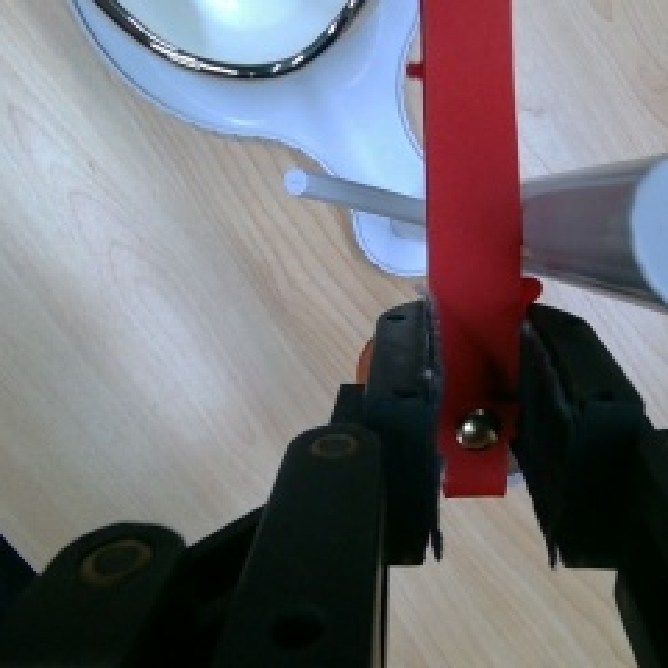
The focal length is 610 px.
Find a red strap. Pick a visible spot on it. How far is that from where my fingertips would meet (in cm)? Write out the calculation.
Where the fingertips would meet: at (475, 380), depth ~ 11.2 cm
Red strap: at (471, 134), depth ~ 9.6 cm
Ahead = object depth - fingertip depth = 9.6 - 11.2 = -1.6 cm
Right of the fingertips ~ -0.2 cm
Down from the fingertips ~ -4.0 cm
Total distance = sqrt(ahead**2 + right**2 + down**2) = sqrt((-1.6)**2 + (-0.2)**2 + (-4.0)**2) = 4.3 cm
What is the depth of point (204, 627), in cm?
6.2
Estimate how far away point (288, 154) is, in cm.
30.4
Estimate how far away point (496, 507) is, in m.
0.36
